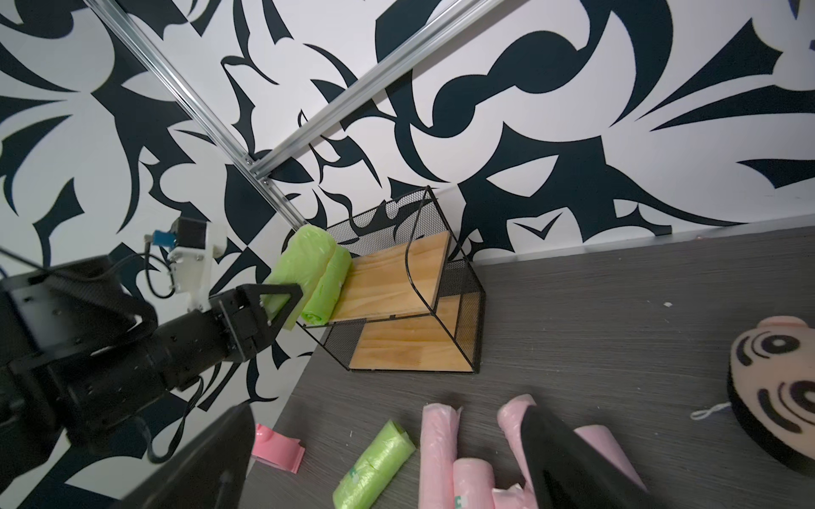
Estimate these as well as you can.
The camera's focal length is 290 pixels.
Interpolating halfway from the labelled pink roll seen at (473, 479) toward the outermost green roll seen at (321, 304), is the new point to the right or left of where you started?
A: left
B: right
A: left

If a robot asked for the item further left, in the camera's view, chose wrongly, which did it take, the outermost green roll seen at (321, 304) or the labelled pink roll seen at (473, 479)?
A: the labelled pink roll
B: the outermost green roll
A: the labelled pink roll

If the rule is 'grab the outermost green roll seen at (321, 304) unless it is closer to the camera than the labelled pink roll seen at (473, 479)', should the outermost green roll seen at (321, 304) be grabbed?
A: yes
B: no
A: yes

